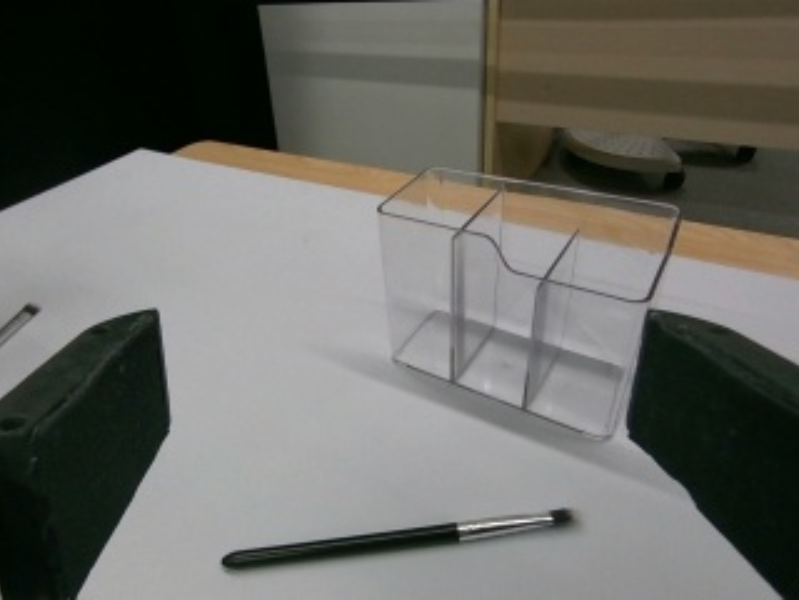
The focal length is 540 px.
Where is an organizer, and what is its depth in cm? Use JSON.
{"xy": [523, 351], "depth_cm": 26.0}
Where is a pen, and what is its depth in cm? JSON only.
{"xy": [488, 528], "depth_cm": 23.1}
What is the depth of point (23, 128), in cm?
122.4
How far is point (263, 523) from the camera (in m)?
0.247
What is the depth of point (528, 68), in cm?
139.5
